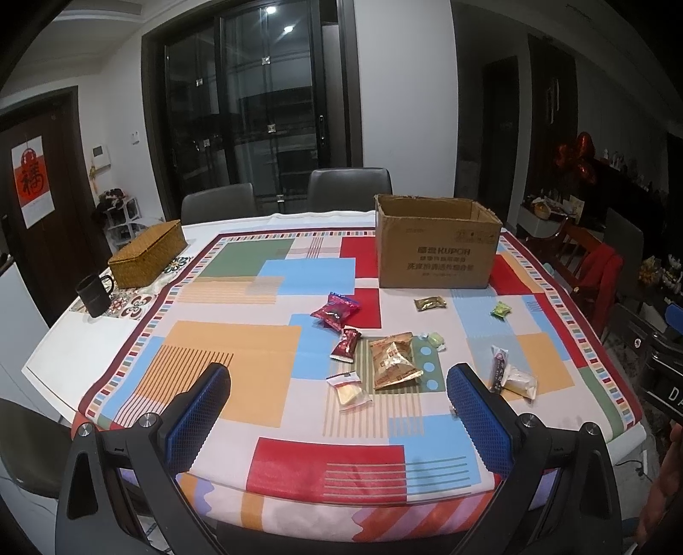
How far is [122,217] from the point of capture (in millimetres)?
1553

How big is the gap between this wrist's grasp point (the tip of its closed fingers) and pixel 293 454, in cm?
21.3

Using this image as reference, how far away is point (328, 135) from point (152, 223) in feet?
5.235

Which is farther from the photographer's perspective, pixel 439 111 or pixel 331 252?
pixel 439 111

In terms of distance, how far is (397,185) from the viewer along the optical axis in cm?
154.0

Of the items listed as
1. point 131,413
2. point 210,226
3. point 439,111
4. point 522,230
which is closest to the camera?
point 131,413

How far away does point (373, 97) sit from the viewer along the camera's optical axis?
1.224m

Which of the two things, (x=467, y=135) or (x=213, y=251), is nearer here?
(x=213, y=251)

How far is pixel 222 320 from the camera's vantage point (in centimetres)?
46.9

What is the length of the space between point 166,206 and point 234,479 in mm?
2162

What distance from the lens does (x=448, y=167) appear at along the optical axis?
1.430 meters

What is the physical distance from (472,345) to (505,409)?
1.171 feet

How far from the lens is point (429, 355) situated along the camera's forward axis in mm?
377

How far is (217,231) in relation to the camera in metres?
0.861

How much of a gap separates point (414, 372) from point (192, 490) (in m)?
0.327

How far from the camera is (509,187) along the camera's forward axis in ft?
7.883

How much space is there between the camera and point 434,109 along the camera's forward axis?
1.218 metres

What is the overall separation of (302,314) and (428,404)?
10.59 inches

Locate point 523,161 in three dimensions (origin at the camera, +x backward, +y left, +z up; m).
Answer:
(-1.990, -1.934, 1.346)

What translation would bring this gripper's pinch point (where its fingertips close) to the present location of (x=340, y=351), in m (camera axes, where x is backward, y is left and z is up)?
(-0.252, -0.003, -0.056)

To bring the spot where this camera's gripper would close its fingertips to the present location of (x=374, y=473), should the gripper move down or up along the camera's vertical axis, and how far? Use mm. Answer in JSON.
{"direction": "down", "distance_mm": 168}

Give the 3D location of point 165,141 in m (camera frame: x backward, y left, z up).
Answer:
(-1.484, 1.359, 1.171)

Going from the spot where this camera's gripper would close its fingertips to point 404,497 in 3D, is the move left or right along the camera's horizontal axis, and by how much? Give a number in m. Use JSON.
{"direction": "right", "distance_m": 0.071}

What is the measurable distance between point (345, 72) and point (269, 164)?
0.812 m

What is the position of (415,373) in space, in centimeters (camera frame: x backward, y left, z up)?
(-32.5, -10.3, -11.0)

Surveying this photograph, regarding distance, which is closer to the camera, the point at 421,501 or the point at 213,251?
the point at 421,501

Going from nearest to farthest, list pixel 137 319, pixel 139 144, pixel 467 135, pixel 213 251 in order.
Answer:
pixel 137 319, pixel 213 251, pixel 139 144, pixel 467 135
